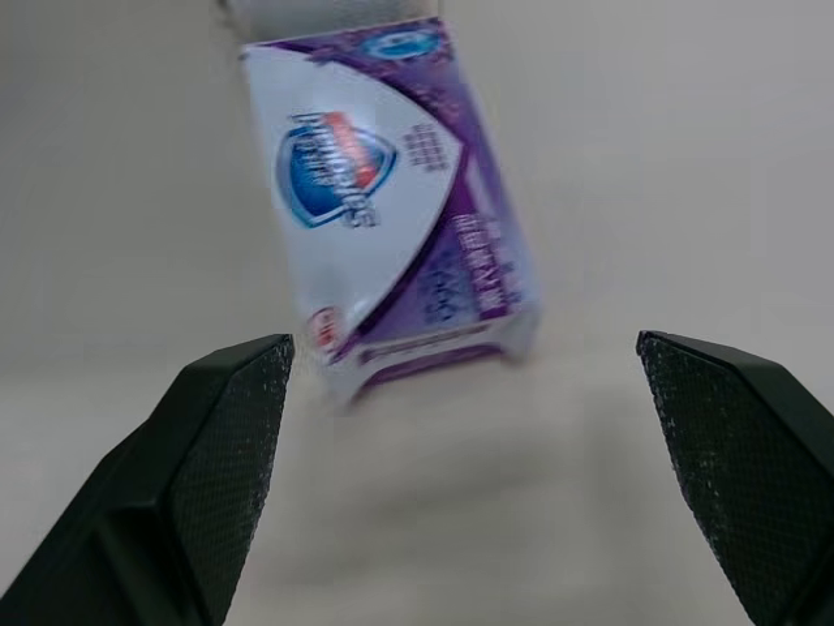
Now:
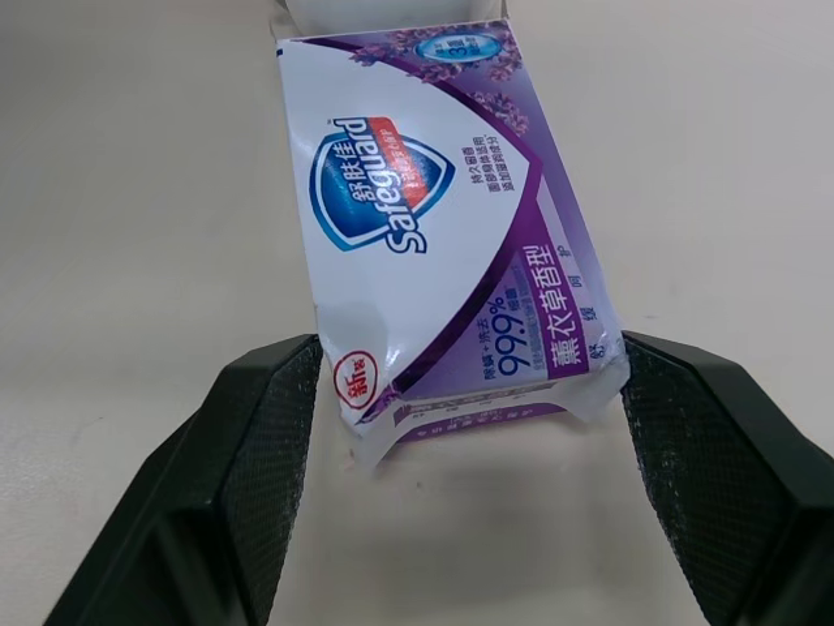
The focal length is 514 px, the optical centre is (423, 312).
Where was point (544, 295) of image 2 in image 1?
[473, 254]
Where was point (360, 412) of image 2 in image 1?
[330, 355]
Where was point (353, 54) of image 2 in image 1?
[309, 55]
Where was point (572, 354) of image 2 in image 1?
[496, 300]
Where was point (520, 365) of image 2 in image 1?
[455, 311]
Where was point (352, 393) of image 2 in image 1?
[324, 341]
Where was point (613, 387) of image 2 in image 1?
[531, 325]
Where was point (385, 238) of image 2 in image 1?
[343, 215]
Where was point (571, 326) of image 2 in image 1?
[496, 277]
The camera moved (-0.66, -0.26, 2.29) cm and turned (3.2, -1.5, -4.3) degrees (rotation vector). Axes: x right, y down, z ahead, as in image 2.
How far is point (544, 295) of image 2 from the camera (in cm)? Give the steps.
Same point in image 1: (473, 254)
Lens distortion: small
Corrected for the turn = (473, 254) rotated by (-3.2, 1.5, 4.3) degrees = (489, 287)
Shift in x = 489 - 544 = -55 px
Pixels from centre = 489 - 423 = 66 px
Depth = (focal length * move right - pixels from centre * move ahead) / shift = (514 * (-0.66) - 66 * 2.29) / (-55) = (-339.24 - 151.14) / (-55) = -490.38 / (-55) = 8.9 cm
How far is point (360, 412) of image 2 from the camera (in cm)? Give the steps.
Same point in image 1: (330, 355)
Lens distortion: small
Corrected for the turn = (330, 355) rotated by (-3.2, 1.5, 4.3) degrees = (339, 377)
Shift in y = 377 - 412 = -35 px
Pixels from centre = 377 - 312 = 65 px
Depth = (focal length * move down - pixels from centre * move ahead) / shift = (514 * (-0.26) - 65 * 2.29) / (-35) = (-133.64 - 148.85) / (-35) = -282.49 / (-35) = 8.1 cm
